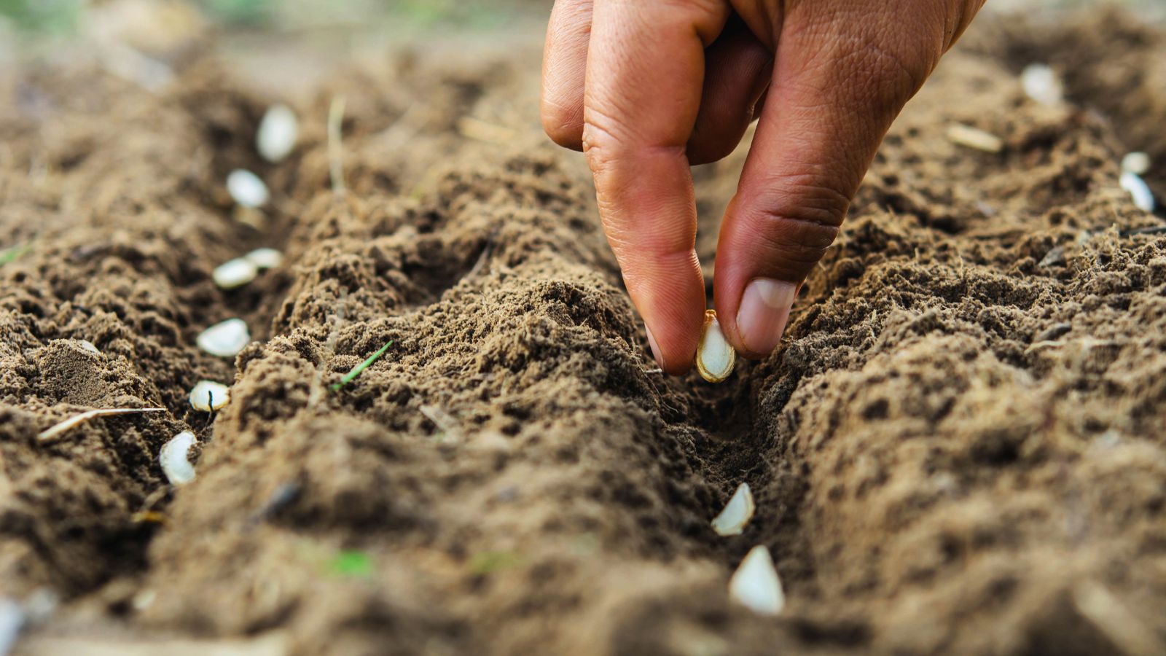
What is the distance between the camera and the white seed near <714, 350>?
Answer:
8.8 inches
Which one is more distant from the lens: the surface at <894, 439> or the dry plant stem near <91, 415>?
Answer:
The dry plant stem near <91, 415>
Depth reading at the surface at <519, 555>?
Answer:
6.2 inches
Estimate how far the dry plant stem near <91, 415> lies from the white seed near <714, 350> in the physical scene.
Answer:
4.7 inches
